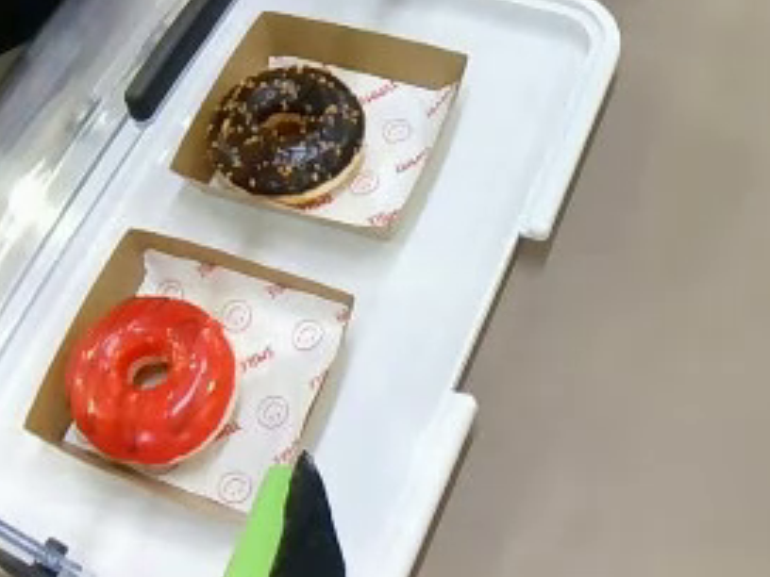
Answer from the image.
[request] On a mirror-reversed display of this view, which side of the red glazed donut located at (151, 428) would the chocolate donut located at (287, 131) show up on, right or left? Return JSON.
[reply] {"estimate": "left"}
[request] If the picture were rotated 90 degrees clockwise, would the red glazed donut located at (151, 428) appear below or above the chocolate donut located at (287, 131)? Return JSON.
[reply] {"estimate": "above"}
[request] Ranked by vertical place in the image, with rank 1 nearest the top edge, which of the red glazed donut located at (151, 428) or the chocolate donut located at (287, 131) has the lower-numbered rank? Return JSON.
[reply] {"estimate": "the chocolate donut"}
